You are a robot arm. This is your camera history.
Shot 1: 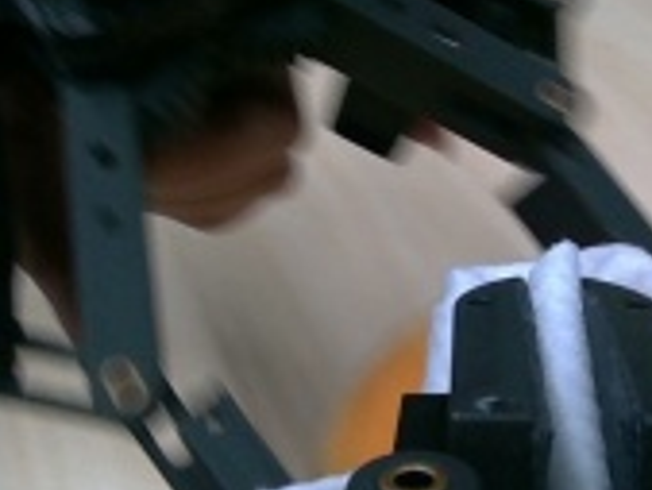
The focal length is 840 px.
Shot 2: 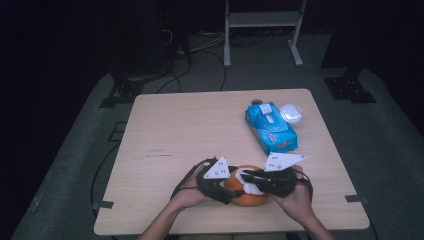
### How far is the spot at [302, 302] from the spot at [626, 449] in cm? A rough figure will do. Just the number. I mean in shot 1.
22

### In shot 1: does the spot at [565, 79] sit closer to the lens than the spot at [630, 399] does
no

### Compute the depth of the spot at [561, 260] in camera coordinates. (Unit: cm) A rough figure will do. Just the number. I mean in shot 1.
12

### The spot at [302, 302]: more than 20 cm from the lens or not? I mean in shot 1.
yes

